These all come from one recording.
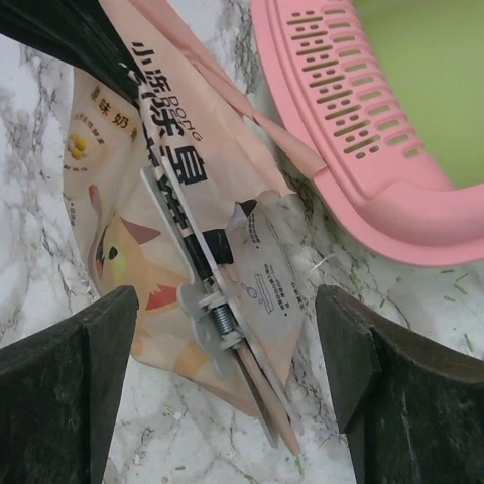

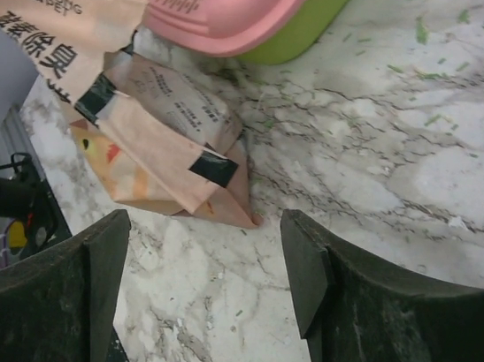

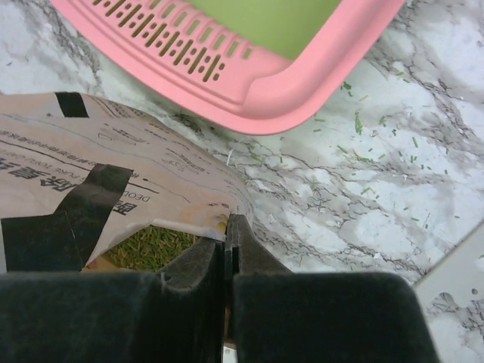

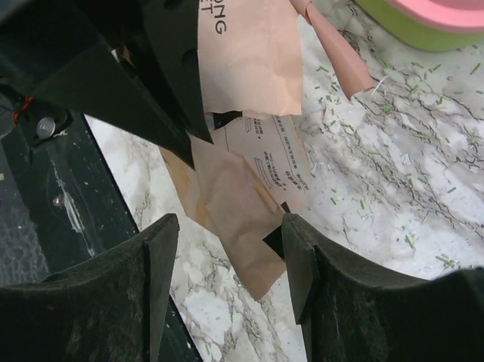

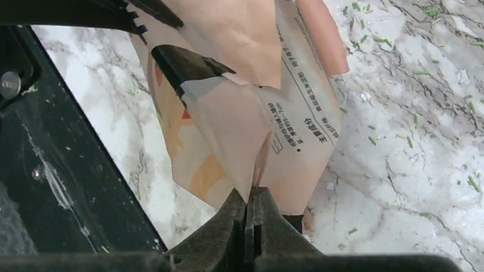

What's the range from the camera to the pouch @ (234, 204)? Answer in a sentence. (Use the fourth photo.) The distance from the camera to the pouch @ (234, 204) is 14.3 cm.
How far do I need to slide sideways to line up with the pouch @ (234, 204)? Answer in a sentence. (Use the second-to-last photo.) The TCP must translate sideways to align with the pouch @ (234, 204), by 0.3 cm to the right.
